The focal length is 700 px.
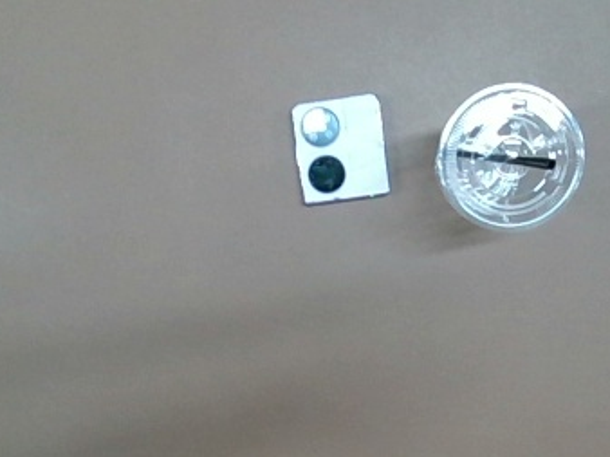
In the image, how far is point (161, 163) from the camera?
2.056 ft

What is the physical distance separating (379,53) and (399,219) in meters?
0.142

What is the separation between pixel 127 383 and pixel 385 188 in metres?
0.294

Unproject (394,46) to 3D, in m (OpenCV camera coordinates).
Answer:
(0.077, -0.154, 0.607)

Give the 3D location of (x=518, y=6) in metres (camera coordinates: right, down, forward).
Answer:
(0.181, -0.186, 0.597)

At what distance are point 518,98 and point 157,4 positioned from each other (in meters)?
0.325

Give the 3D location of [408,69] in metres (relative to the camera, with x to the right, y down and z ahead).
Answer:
(0.090, -0.135, 0.607)

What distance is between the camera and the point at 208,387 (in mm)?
635

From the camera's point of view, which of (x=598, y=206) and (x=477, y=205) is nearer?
(x=477, y=205)

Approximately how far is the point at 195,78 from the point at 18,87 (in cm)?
15.6

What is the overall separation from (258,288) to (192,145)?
0.138 meters

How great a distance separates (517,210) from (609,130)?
0.620ft

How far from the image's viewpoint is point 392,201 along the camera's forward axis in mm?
614

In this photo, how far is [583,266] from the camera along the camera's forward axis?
0.605 meters

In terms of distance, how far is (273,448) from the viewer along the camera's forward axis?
0.634m

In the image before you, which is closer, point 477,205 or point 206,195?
point 477,205

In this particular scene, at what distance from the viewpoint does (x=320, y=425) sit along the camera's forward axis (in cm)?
63.0

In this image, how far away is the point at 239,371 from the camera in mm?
632

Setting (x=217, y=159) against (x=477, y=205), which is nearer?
(x=477, y=205)

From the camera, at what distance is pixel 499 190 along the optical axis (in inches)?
18.51

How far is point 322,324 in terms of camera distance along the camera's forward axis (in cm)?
62.4
